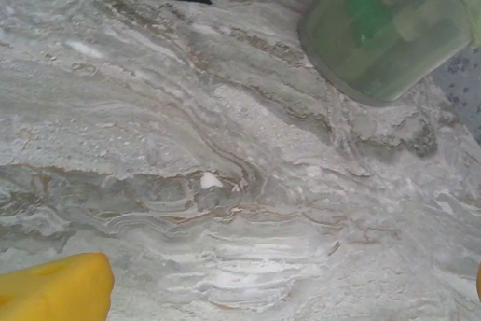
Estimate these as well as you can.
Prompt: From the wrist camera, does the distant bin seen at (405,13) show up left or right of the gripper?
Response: right

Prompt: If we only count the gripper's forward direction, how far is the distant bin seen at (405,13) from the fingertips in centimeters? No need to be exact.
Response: 40cm

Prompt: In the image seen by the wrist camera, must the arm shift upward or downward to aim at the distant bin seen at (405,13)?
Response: up

